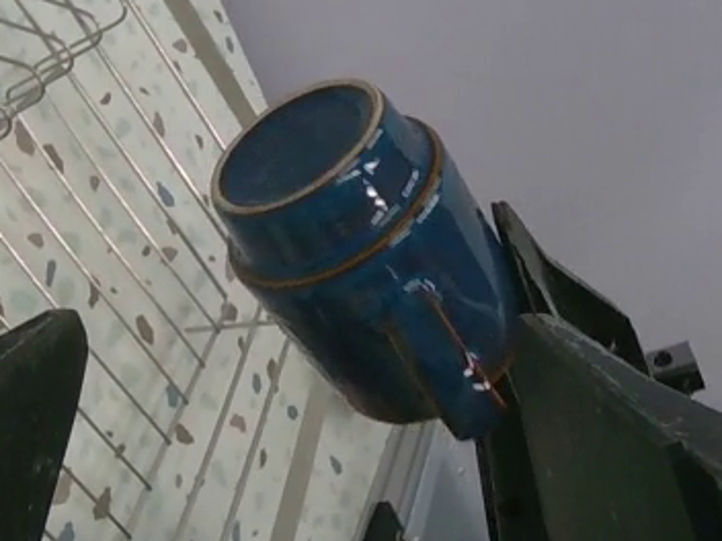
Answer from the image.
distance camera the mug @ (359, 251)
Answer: Estimated at 19 cm.
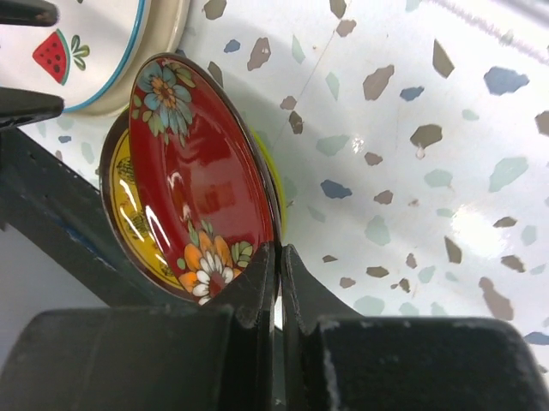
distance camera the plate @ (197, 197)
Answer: Estimated at 21 cm.
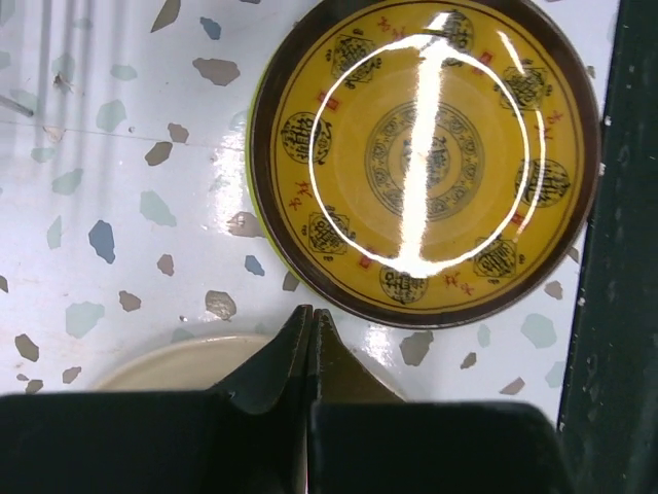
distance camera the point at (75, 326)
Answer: Estimated at 18 cm.
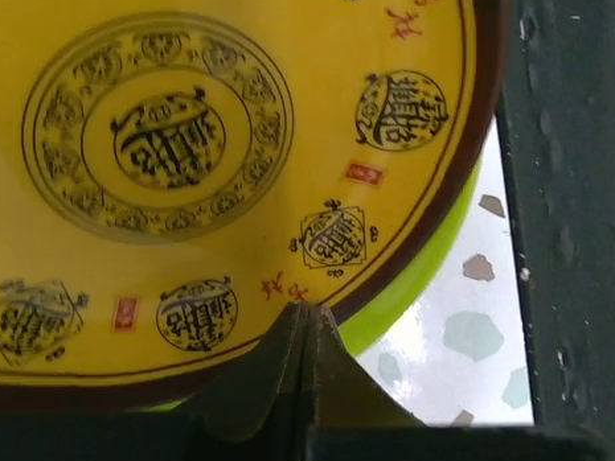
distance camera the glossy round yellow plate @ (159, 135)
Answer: Estimated at 14 cm.
